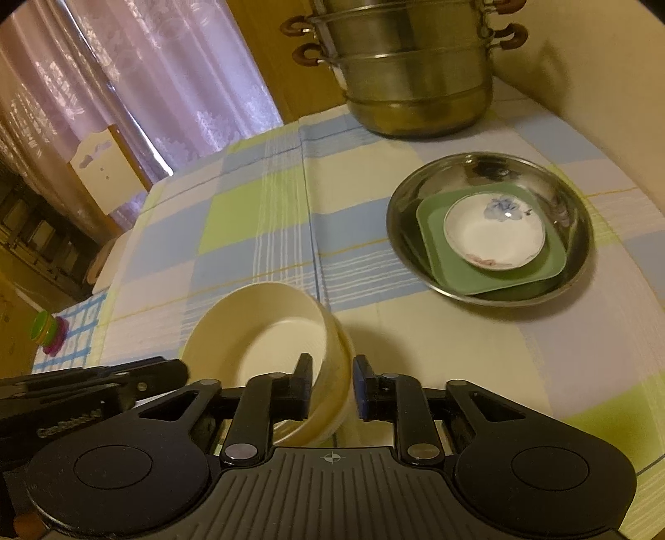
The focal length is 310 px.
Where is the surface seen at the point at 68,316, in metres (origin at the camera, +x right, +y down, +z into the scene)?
(-1.184, 0.132, 1.015)

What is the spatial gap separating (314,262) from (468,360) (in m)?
0.196

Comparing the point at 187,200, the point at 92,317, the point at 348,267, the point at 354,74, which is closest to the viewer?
the point at 348,267

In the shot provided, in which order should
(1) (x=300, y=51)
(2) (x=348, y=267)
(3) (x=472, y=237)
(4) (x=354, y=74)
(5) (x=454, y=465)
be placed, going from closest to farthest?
(5) (x=454, y=465), (3) (x=472, y=237), (2) (x=348, y=267), (4) (x=354, y=74), (1) (x=300, y=51)

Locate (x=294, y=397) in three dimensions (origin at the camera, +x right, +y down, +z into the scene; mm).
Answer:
(-12, 34, 92)

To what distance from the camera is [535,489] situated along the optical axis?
1.55 inches

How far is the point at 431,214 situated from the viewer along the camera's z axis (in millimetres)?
330

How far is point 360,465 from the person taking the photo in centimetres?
5.4

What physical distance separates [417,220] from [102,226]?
2202 millimetres

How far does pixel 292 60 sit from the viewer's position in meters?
0.503

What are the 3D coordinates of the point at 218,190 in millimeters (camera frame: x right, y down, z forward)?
(-208, -176, 524)

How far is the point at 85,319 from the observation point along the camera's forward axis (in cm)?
94.5

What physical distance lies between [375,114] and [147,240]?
46.0cm

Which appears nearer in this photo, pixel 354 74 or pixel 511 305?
pixel 511 305

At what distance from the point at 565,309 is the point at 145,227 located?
0.690 m

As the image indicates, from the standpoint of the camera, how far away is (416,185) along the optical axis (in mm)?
323

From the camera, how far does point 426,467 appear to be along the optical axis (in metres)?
0.054

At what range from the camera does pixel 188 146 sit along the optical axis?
1.427m

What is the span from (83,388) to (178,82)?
1577mm

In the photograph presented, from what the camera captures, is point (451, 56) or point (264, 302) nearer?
point (264, 302)

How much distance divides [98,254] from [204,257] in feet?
6.594

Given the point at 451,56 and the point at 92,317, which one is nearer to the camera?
the point at 451,56

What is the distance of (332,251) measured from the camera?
350 millimetres
